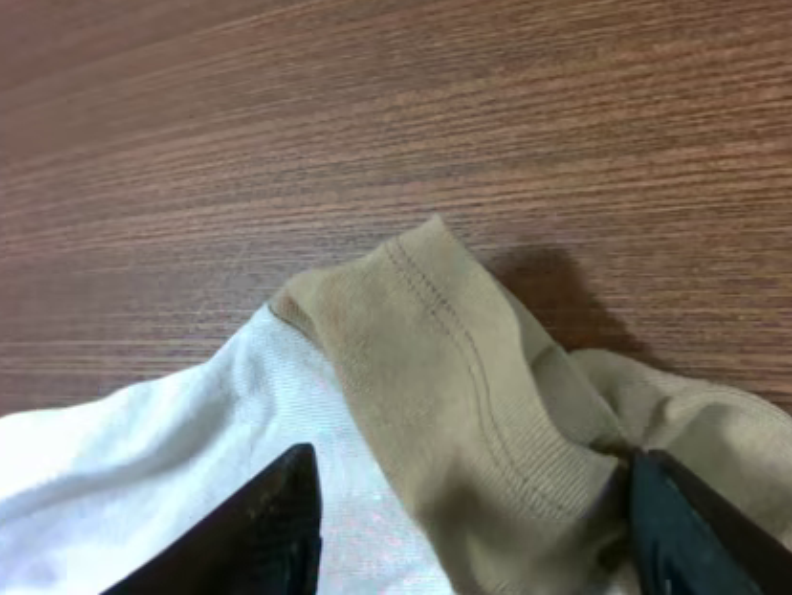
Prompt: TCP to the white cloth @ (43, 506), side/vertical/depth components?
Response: 5 inches to the left, 3 inches down and 2 inches forward

